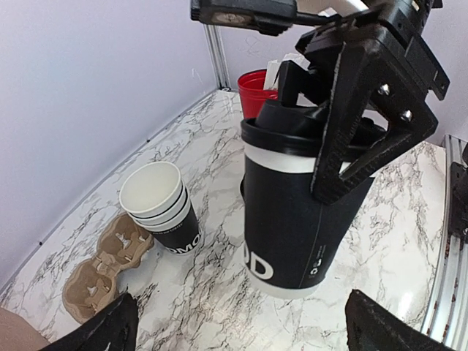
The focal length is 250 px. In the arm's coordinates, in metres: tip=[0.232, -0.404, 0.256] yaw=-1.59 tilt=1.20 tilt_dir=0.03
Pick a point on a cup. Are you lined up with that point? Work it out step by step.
Cup: pixel (153, 197)
Where the gripper would land, going straight down: below the picture
Error right in the picture ≈ -0.153 m
Error up in the picture ≈ 0.207 m
Picture right, in the arm's axes = (cos(yaw), sin(yaw)) = (cos(-1.59), sin(-1.59)) = (-0.019, -1.000)
Picture up, in the arm's axes = (-sin(yaw), cos(yaw)) = (1.000, -0.019)
Move = error right × picture right + error up × picture up = -0.153 × (-0.019, -1.000) + 0.207 × (1.000, -0.019) = (0.210, 0.149) m
New position = tip + move = (0.232, -0.404) + (0.210, 0.149) = (0.442, -0.255) m
Length of the move = √(0.210² + 0.149²) = 0.257 m
Lined up (within 0.02 m)? 0.257 ≥ 0.02, so no
